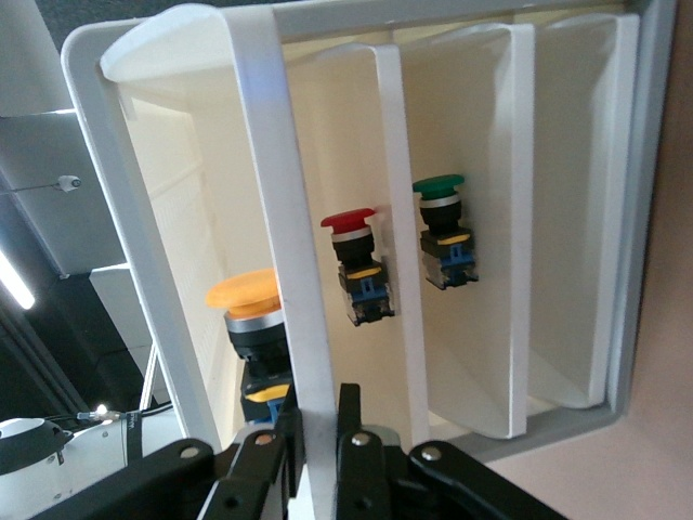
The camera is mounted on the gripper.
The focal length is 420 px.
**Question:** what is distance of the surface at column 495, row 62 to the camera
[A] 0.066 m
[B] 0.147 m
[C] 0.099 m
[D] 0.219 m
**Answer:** [D]

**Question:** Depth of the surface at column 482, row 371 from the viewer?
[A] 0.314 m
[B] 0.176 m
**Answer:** [A]

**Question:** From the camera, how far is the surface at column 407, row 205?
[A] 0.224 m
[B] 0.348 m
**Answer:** [A]

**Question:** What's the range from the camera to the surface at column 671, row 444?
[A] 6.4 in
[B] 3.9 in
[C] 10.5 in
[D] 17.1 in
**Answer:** [C]

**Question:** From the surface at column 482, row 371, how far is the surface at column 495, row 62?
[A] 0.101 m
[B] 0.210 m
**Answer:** [B]

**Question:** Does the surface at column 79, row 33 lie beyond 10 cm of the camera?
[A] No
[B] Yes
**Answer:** [B]

